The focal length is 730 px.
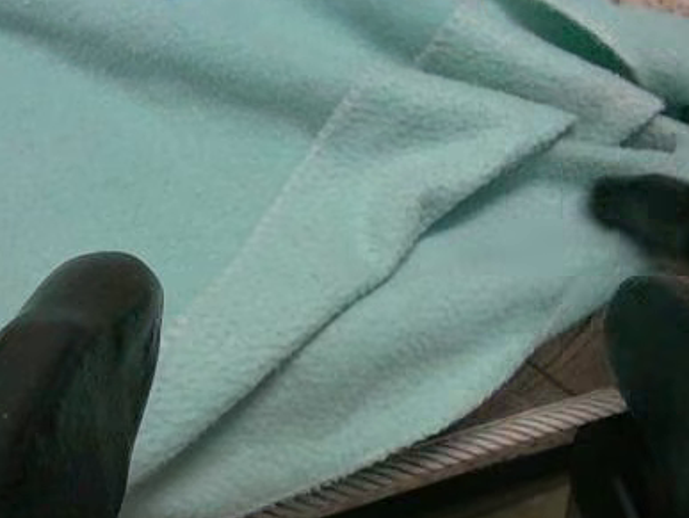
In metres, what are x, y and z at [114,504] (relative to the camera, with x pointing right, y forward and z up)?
(-0.027, 0.086, -0.029)

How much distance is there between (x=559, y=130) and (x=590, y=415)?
126 millimetres

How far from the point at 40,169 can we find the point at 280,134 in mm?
85

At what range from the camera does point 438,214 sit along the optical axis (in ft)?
0.85

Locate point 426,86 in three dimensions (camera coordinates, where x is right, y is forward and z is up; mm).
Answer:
(32, 278, 67)

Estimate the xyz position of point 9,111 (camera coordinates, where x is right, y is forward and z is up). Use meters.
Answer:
(-0.118, 0.253, 0.052)

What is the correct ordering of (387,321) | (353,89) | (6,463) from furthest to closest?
(353,89) → (387,321) → (6,463)

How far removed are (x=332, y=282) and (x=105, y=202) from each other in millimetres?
81

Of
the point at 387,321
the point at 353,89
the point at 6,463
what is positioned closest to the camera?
the point at 6,463

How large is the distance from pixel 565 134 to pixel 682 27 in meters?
0.09

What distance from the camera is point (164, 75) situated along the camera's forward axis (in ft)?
0.88

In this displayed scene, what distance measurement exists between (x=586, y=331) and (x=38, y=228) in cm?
20.3

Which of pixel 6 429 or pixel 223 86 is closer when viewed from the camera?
pixel 6 429

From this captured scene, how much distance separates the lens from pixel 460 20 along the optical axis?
0.959ft

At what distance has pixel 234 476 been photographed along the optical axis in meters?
0.23

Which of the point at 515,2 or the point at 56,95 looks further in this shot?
the point at 515,2

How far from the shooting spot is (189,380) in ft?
0.71

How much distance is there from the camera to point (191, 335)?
0.731 ft

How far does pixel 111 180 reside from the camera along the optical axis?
0.25 meters

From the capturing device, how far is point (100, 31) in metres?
0.27

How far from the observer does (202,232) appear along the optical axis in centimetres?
24.4

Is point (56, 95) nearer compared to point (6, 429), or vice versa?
point (6, 429)

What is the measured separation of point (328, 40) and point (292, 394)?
5.83 inches
